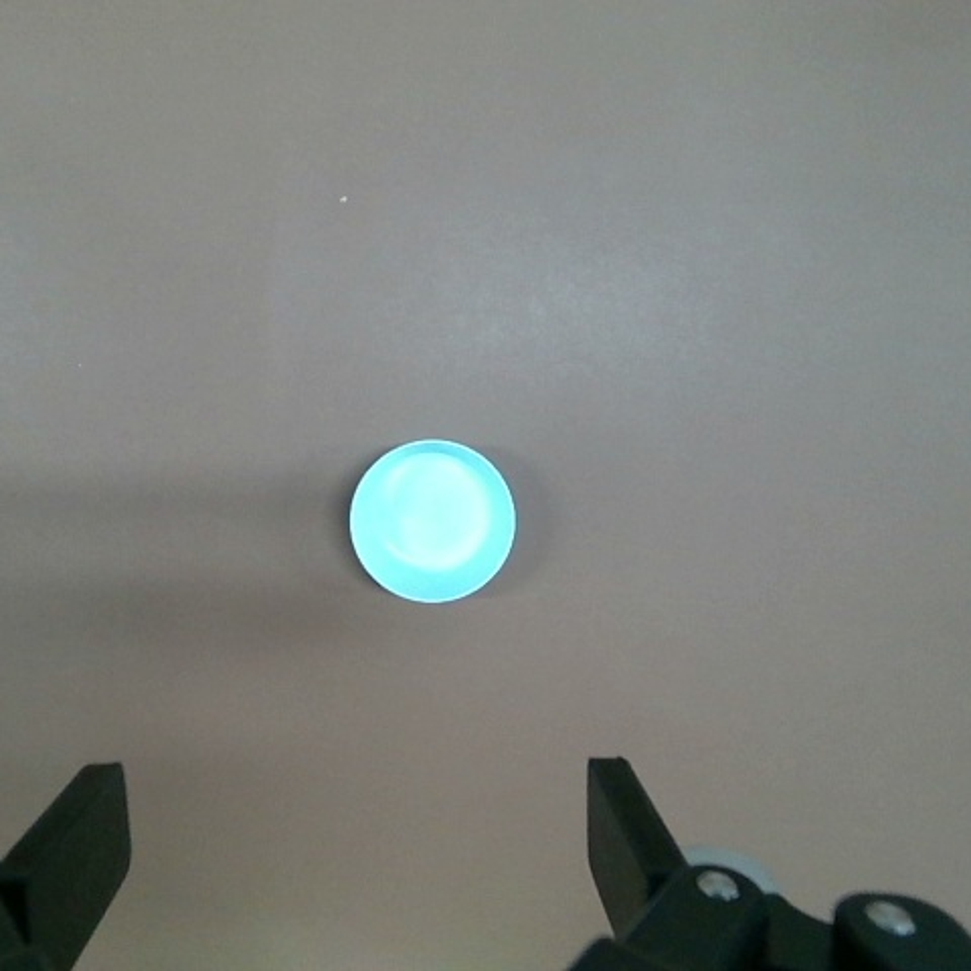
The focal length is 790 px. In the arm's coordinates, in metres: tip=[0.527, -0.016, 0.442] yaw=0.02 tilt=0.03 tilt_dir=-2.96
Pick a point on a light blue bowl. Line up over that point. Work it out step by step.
Light blue bowl: pixel (433, 516)
Where the gripper would land: (408, 496)
Gap right in the image: about 0.020 m
Gap up in the image: about -0.016 m
Image right, in the arm's axes = (cos(yaw), sin(yaw)) = (cos(0.02), sin(0.02)) = (1.000, 0.020)
Image up, in the arm's axes = (-sin(yaw), cos(yaw)) = (-0.020, 1.000)
Move = gap right * image right + gap up * image up = 0.020 * (1.000, 0.020) + (-0.016) * (-0.020, 1.000) = (0.020, -0.016) m
Goal = tip + move = (0.527, -0.016) + (0.020, -0.016) = (0.547, -0.032) m
Length of the move = sqrt(0.020^2 + (-0.016)^2) = 0.026 m
Already lined up (within 0.02 m)? 0.026 >= 0.02, so no
